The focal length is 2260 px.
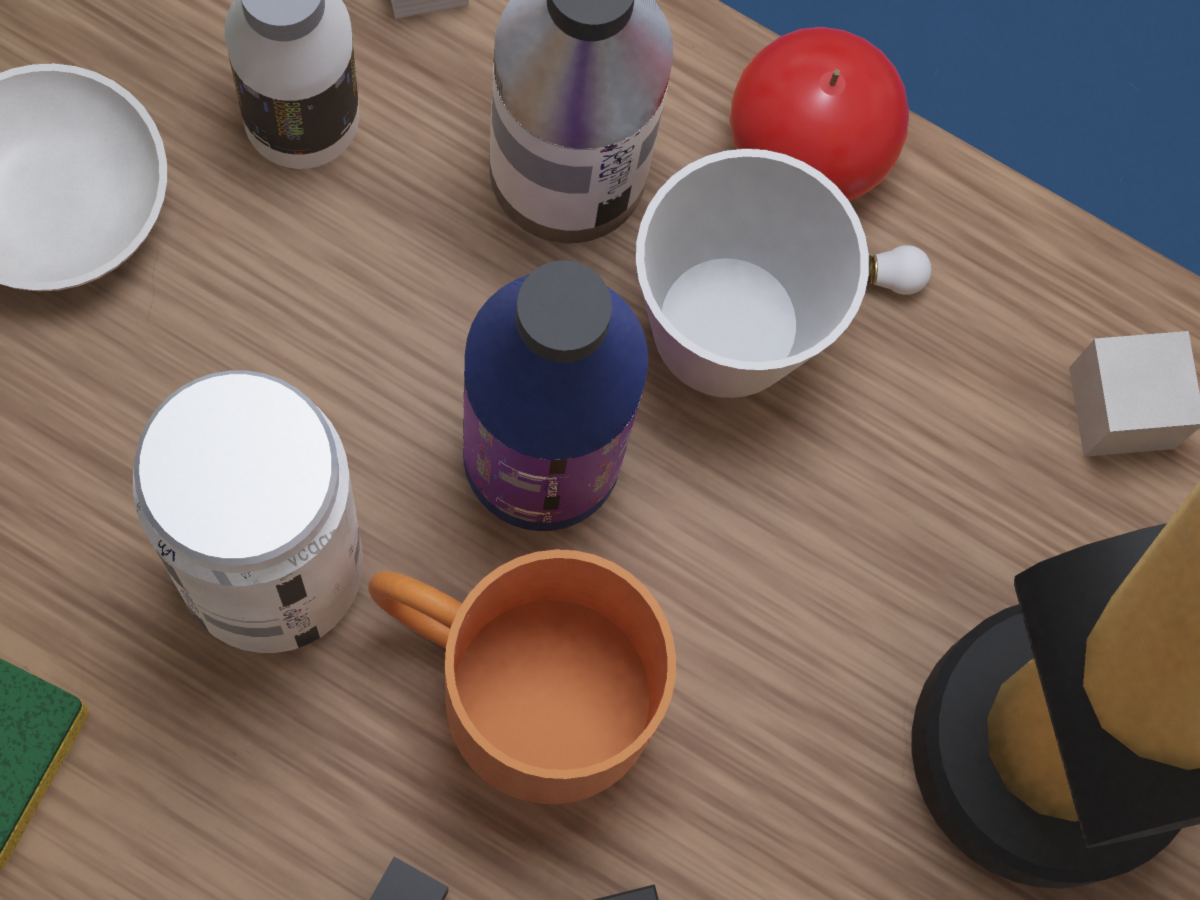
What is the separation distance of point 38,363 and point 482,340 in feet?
0.730

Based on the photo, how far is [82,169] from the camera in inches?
35.54

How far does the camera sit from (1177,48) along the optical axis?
1.833 metres

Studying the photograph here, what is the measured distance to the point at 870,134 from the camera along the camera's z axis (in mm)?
869

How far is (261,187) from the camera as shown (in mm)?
910

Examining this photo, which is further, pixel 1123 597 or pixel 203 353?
pixel 203 353

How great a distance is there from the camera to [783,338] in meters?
0.903

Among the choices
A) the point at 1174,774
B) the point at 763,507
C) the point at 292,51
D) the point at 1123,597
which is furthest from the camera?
the point at 763,507

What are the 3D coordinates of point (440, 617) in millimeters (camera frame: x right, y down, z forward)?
(-56, 59, 799)

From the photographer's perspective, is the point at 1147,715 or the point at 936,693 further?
the point at 936,693

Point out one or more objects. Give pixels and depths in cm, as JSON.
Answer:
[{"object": "cube", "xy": [1136, 393], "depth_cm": 87.1}, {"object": "bulb", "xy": [900, 269], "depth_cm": 89.8}]

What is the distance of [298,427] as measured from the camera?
2.392 feet

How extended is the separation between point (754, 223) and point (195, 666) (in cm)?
27.5

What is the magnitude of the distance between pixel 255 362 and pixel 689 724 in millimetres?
222

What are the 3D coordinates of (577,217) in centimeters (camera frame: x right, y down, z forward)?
(-0.9, -9.1, 88.4)

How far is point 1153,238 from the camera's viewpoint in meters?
1.788

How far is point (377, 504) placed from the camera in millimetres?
879

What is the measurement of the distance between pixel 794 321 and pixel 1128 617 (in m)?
0.331
